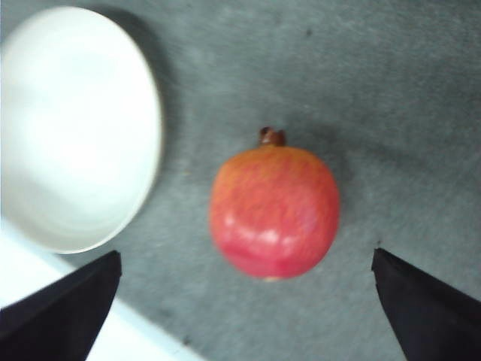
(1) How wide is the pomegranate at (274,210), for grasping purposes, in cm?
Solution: 7.4 cm.
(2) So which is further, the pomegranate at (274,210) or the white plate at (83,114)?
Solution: The white plate.
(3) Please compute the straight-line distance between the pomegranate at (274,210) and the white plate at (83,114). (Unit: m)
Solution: 0.217 m.
